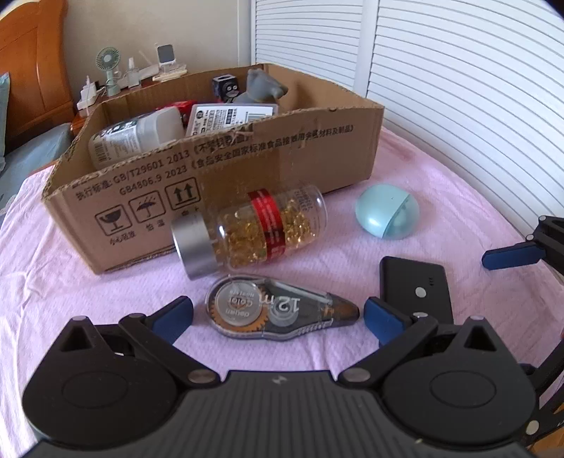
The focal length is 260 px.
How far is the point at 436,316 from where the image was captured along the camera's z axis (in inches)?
5.28

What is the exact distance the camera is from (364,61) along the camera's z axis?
0.50 metres

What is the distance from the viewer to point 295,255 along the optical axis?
177 mm

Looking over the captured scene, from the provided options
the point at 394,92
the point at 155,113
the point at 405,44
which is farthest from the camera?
the point at 394,92

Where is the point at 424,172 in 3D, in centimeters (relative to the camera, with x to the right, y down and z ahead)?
(16.3, -7.2, 25.5)

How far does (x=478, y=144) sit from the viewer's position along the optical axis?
35.0 cm

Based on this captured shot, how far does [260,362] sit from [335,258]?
86 mm

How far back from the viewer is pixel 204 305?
0.15 m

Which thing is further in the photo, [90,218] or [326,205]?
[326,205]

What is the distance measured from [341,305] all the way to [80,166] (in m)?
0.22

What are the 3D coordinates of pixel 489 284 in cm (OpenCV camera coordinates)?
(16.8, 3.8, 15.6)

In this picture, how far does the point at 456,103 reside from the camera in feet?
1.16

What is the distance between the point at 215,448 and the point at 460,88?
1.791ft

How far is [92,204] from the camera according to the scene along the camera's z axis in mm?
122

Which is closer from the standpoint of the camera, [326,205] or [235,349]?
[235,349]

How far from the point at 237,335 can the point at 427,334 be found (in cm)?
9.4

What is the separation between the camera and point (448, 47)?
306 mm

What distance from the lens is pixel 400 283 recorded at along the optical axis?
15.2 centimetres

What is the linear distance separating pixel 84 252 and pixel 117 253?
24 mm

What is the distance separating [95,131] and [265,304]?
0.26 metres

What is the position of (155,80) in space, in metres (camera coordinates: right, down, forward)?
(-0.471, -0.598, 0.799)

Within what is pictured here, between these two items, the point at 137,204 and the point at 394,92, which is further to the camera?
the point at 394,92

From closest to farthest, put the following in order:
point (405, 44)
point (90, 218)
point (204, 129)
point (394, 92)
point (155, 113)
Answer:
point (90, 218)
point (155, 113)
point (204, 129)
point (405, 44)
point (394, 92)
